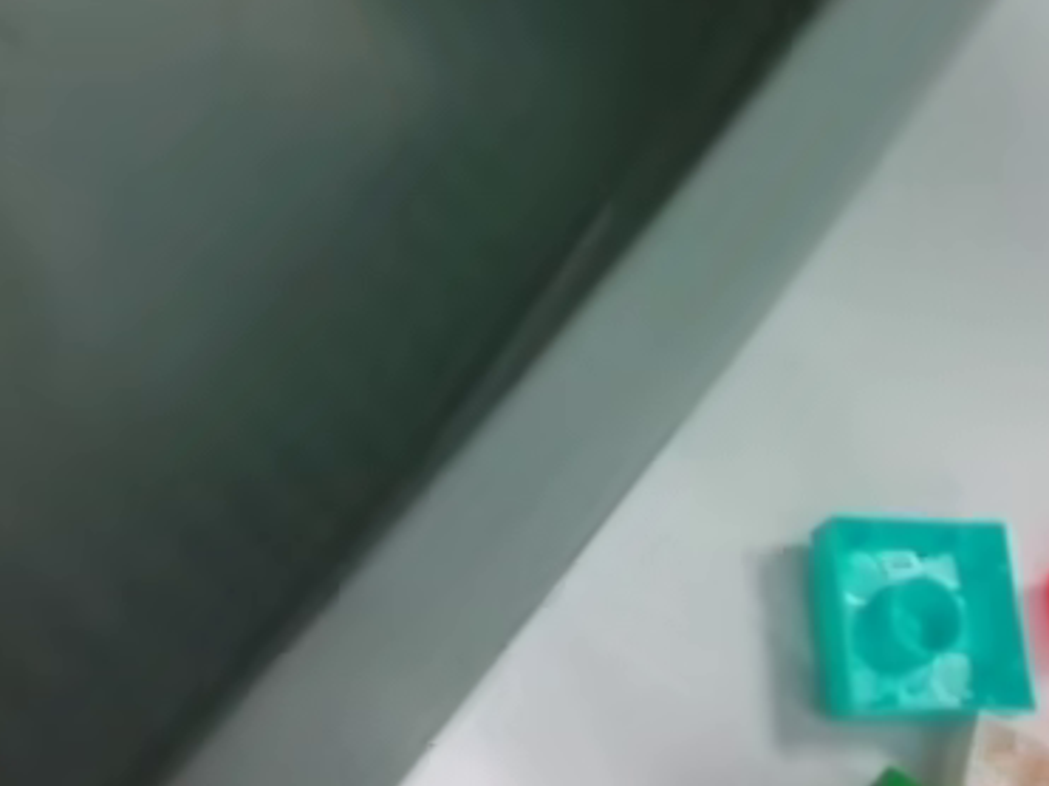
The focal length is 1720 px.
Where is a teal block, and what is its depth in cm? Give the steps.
Location: (911, 597)
Edges: (815, 617), (1019, 617)
Span in the image = 1019 - 815 = 204 px
Actual span ≈ 3.3 cm
Distance from the camera = focal length × actual span / span in the image = 1720 × 3.3 / 204 = 27.8 cm
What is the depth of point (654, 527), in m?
0.282
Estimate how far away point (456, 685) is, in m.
0.107
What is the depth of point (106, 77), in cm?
28.9
